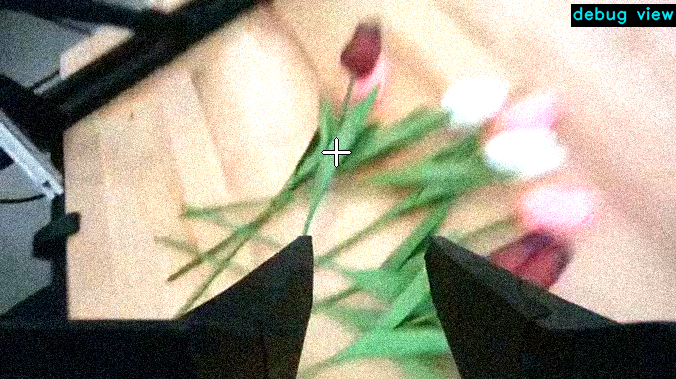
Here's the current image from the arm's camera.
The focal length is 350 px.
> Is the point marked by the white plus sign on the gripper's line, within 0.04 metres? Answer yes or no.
Yes
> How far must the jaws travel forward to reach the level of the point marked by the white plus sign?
0.177 metres
